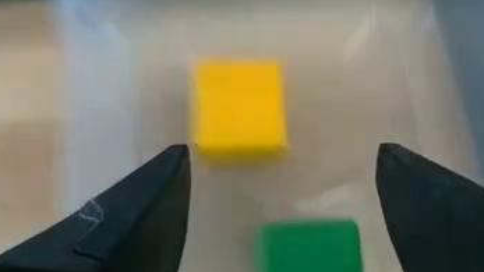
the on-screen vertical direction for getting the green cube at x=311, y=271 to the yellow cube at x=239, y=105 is up
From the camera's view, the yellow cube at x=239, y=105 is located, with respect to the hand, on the left.
